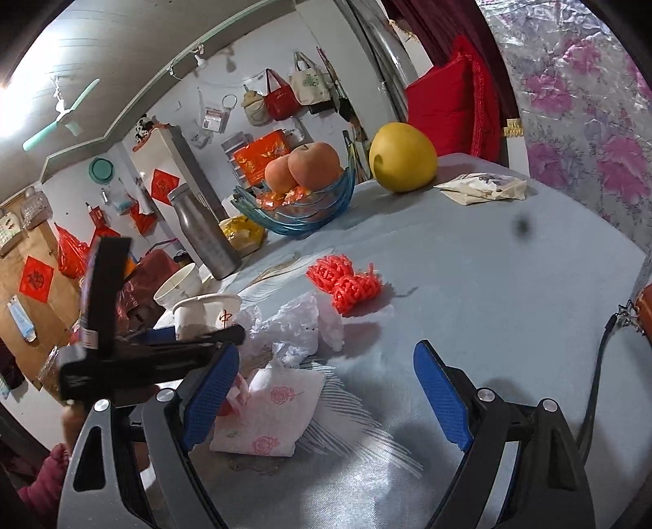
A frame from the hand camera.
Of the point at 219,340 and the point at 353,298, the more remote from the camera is the point at 353,298.
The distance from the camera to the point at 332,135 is two hundred four centimetres.
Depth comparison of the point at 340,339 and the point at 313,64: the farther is the point at 313,64.
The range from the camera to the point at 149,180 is one hundred ninety-four centimetres.
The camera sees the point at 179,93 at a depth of one hundred seventy-three centimetres.
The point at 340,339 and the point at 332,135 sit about two hundred twenty-eight centimetres from each other.
